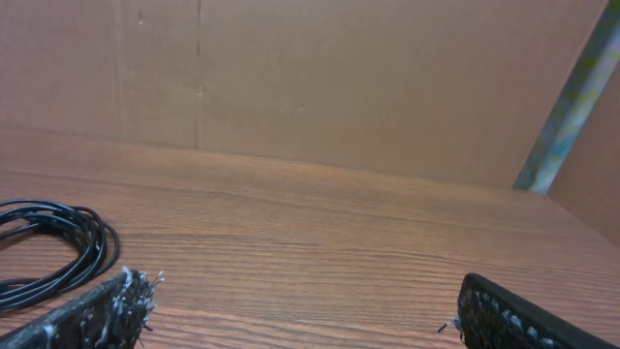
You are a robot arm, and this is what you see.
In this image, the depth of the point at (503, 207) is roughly 0.585m.
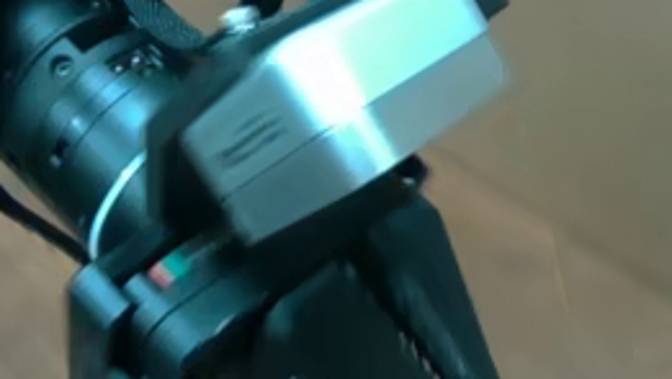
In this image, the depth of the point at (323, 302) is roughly 0.175m.
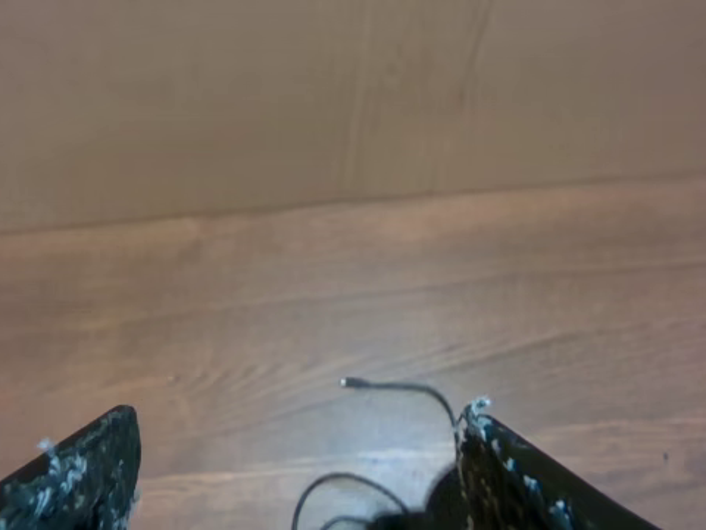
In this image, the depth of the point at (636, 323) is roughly 0.689m.
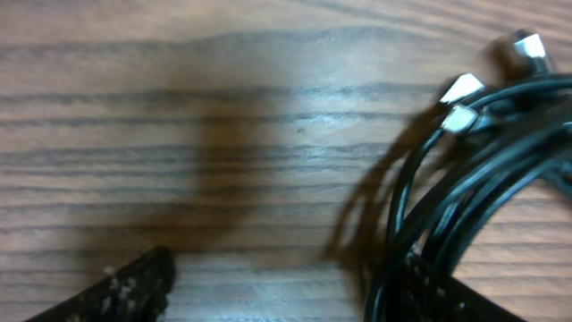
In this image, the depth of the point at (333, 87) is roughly 0.102m.
